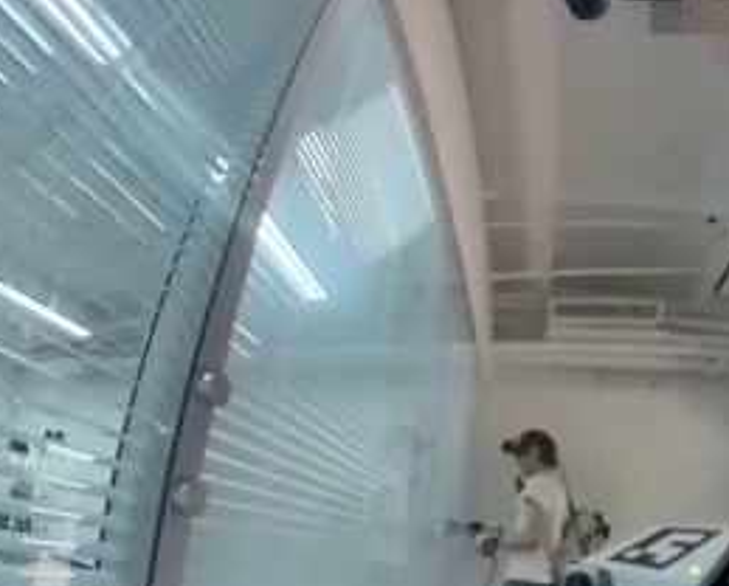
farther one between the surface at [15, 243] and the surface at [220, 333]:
the surface at [220, 333]
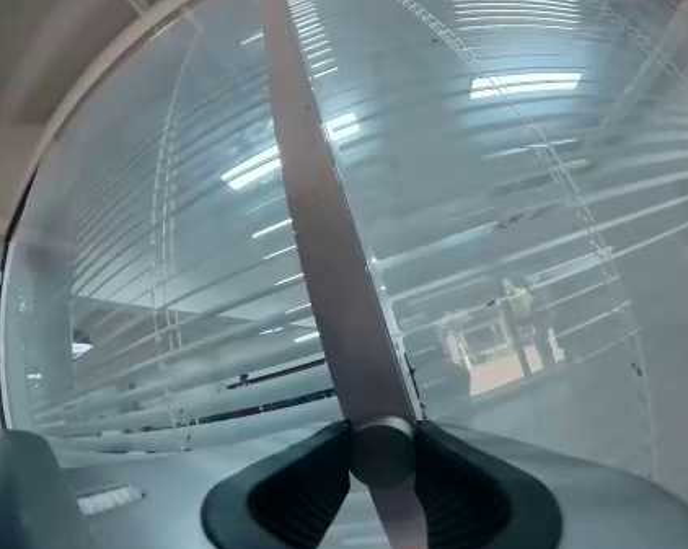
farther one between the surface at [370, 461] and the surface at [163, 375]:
the surface at [163, 375]
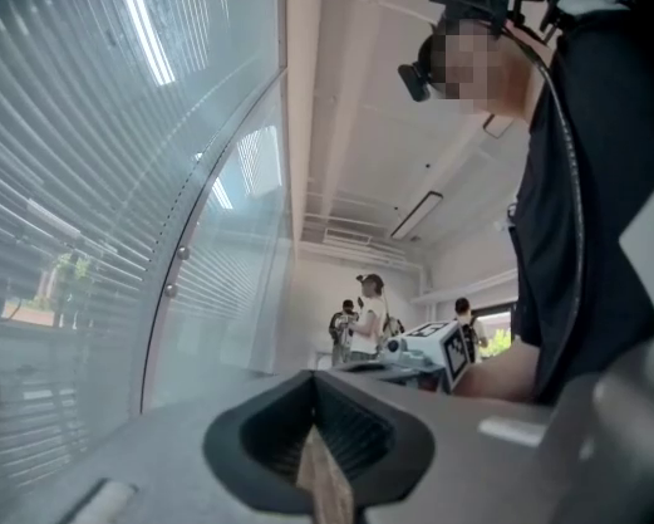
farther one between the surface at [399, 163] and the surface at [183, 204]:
the surface at [399, 163]
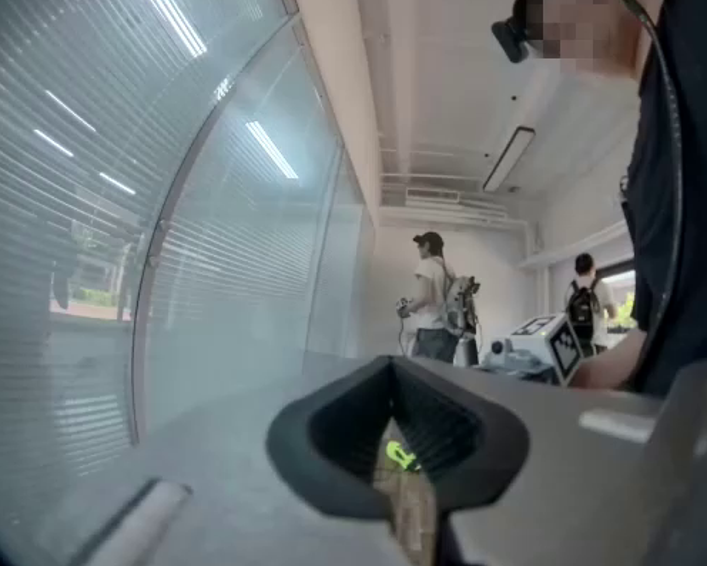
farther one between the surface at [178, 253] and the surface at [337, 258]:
the surface at [337, 258]
